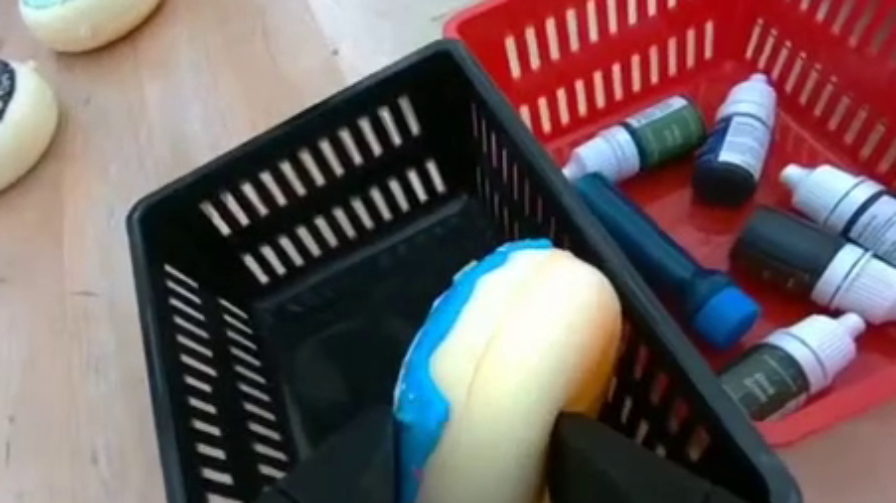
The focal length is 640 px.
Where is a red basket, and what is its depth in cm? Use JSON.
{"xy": [891, 48], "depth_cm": 17.4}
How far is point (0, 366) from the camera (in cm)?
24.9
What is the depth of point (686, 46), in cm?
22.4
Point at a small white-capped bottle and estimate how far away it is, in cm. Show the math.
Pixel: (728, 162)
Endpoints: (712, 131), (768, 150)
Apparent size = sqrt((768 - 712)^2 + (150 - 131)^2) = 59 px
Real size: about 1.8 cm
Depth = focal length * real size / apparent size = 640 * 1.8 / 59 = 19.5 cm
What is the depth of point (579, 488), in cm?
8.9
